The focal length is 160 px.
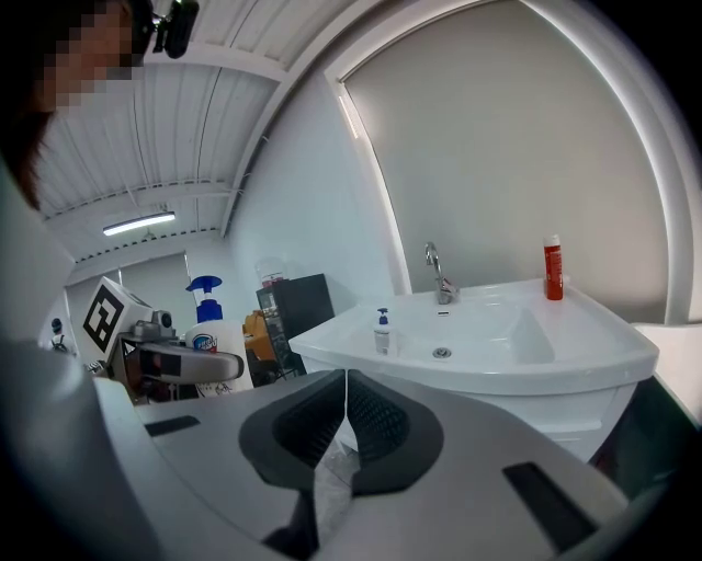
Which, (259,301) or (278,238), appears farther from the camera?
(278,238)

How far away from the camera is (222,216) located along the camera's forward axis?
2.781m

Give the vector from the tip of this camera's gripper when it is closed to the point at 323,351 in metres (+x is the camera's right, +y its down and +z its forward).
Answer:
(-0.077, 0.159, 0.410)

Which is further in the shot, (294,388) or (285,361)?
(285,361)

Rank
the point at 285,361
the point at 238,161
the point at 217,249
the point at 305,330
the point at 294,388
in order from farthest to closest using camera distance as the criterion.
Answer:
the point at 217,249
the point at 238,161
the point at 285,361
the point at 305,330
the point at 294,388

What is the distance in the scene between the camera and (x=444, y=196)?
2.278ft

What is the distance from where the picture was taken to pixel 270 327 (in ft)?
3.638

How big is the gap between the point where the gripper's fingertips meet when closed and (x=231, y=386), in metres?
0.125

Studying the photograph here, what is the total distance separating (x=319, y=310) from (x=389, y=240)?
0.650 m

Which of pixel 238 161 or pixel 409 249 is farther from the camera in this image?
pixel 238 161

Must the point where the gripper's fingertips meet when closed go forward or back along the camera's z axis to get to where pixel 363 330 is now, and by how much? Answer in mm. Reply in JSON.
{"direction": "forward", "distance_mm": 537}

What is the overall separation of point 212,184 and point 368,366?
3078mm

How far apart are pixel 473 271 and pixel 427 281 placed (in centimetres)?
24.4

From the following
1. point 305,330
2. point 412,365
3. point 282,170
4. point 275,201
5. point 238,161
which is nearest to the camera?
point 412,365

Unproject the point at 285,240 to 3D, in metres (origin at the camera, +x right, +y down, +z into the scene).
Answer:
(-0.592, -0.431, 1.468)

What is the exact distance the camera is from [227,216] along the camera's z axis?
2621mm

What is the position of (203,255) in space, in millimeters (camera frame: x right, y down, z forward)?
(-3082, -650, 2824)

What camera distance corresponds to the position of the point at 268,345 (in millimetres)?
2049

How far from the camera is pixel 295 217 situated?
4.250 feet

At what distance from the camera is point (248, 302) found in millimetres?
2919

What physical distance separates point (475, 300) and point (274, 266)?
1.487 meters

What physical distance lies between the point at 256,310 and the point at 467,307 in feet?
8.303

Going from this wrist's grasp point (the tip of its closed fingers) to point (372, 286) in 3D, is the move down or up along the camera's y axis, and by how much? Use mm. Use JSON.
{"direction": "up", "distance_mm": 52}

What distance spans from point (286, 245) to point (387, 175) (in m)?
1.052

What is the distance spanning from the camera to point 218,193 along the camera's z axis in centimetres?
193.0

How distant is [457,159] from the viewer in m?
0.600

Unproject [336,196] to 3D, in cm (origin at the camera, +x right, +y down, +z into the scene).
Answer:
(-7.9, -56.1, 95.9)
